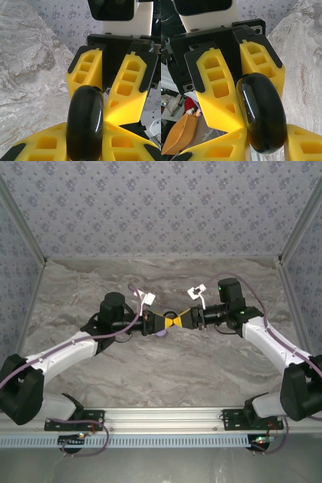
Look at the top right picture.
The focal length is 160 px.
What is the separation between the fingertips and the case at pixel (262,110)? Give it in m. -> around 0.024 m
